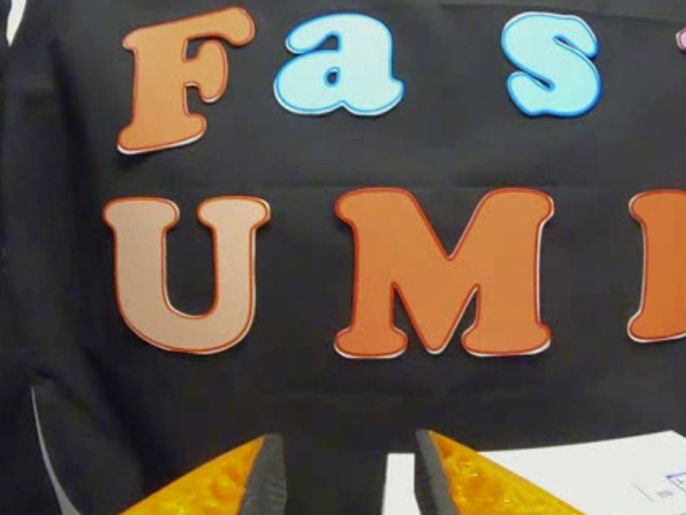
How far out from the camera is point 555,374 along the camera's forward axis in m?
0.79

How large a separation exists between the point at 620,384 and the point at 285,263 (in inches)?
24.41

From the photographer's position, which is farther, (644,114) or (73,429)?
(73,429)

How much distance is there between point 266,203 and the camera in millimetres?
857

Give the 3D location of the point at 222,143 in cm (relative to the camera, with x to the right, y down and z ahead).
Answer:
(-21.3, -22.5, 87.1)

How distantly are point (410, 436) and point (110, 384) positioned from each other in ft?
1.89

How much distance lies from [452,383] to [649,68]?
2.449ft

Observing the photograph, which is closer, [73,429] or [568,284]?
[568,284]

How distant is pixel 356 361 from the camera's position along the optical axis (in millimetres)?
838

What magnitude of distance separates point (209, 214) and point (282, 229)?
13.2cm

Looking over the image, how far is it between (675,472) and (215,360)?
2.415ft

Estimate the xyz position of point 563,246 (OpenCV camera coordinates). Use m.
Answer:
(0.362, -0.013, 0.794)

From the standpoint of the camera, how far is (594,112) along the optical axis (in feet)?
2.64

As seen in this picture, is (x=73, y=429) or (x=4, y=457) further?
(x=73, y=429)

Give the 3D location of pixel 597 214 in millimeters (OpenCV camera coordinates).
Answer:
(428, -73, 791)

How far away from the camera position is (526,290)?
0.80 meters

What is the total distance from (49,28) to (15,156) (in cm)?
34.3

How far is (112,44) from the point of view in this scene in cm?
89.6

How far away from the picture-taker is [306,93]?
0.86 metres

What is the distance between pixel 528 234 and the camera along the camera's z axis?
80.4 centimetres

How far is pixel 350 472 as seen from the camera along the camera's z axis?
33.22 inches
